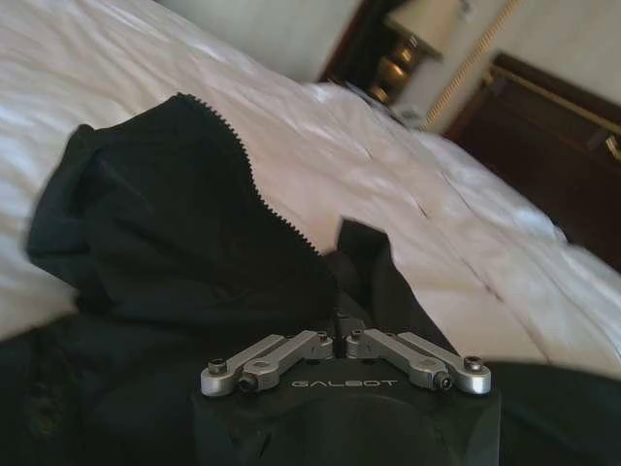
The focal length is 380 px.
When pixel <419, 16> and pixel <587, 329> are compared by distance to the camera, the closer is pixel <587, 329>.
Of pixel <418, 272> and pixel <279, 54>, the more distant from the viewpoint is pixel <279, 54>.
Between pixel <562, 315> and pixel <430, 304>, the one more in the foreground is pixel <430, 304>.
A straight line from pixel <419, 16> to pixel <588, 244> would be 157cm long.
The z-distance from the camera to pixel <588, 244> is 161cm.
